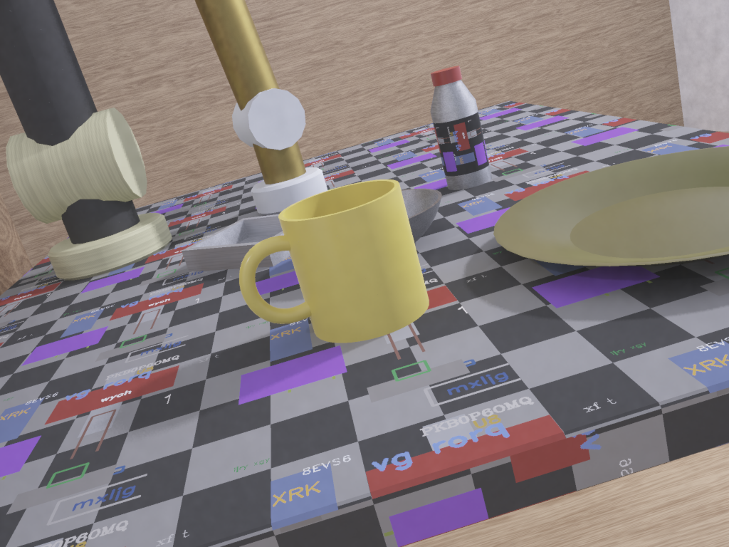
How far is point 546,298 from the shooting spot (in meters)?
0.418

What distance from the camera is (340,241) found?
1.349ft

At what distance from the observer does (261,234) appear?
0.759 metres

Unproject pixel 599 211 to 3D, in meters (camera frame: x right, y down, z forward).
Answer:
(0.177, -0.047, 0.533)

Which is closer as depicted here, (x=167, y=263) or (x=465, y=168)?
(x=465, y=168)

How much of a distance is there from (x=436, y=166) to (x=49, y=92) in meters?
0.450

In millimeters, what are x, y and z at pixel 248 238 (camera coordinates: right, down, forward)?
(-125, -37, 761)

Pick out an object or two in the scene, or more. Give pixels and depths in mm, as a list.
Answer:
- mug [346,263]: 415 mm

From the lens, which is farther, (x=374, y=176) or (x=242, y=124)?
(x=374, y=176)

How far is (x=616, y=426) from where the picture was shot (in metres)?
0.291

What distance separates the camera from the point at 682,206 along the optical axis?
0.493 metres

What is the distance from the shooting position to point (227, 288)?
617 mm

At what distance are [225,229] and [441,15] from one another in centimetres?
251.0

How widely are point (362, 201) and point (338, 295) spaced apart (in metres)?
0.084

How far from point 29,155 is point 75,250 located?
115 millimetres

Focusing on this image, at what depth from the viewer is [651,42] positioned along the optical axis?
340.6 centimetres

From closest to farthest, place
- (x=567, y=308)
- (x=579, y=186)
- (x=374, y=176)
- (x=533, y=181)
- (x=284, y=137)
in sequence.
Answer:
(x=567, y=308) < (x=579, y=186) < (x=533, y=181) < (x=284, y=137) < (x=374, y=176)

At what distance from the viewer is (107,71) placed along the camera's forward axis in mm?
2542
